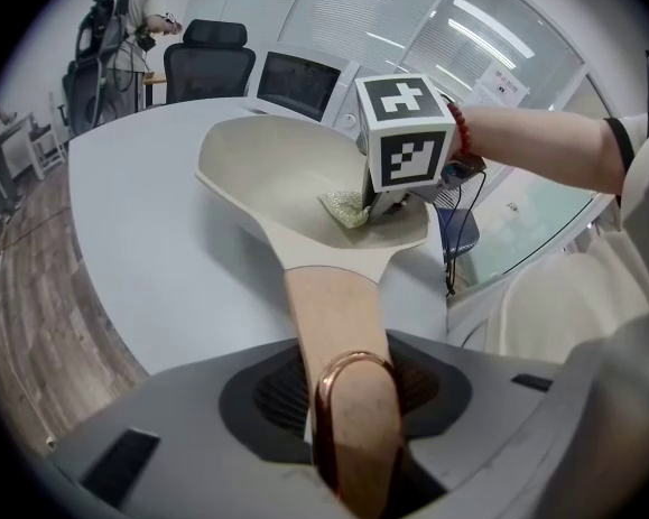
Taking depth into account, what's the distance between the point at x=289, y=137 and the point at x=414, y=379?
34.1 cm
What is the depth value of the point at x=429, y=156?
10.5 cm
Quick one: the point at x=413, y=312 or the point at x=414, y=379, which is farther out from the camera?
the point at x=413, y=312
From this vantage point, how far off is the point at x=248, y=242?
19.3 cm
Find the depth of the point at x=198, y=288.
14.7 cm
Depth of the point at x=454, y=185 from the viewer?
16.1 cm
